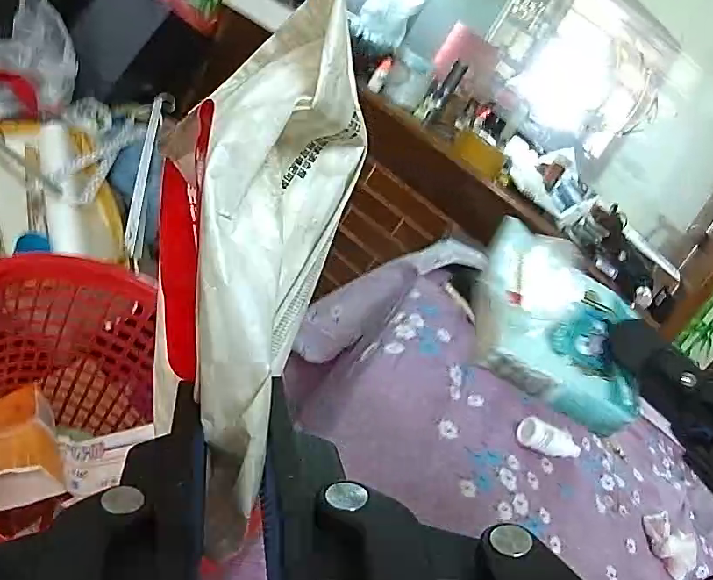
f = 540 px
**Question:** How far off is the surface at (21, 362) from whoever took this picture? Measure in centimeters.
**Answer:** 30.6 centimeters

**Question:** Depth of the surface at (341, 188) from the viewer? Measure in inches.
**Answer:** 4.5 inches

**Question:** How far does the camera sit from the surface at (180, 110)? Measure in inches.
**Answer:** 47.5 inches

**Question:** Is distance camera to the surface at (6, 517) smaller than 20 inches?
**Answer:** yes

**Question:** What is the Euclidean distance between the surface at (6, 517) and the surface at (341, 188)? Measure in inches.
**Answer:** 11.3 inches

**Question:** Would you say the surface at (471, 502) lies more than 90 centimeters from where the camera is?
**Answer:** no

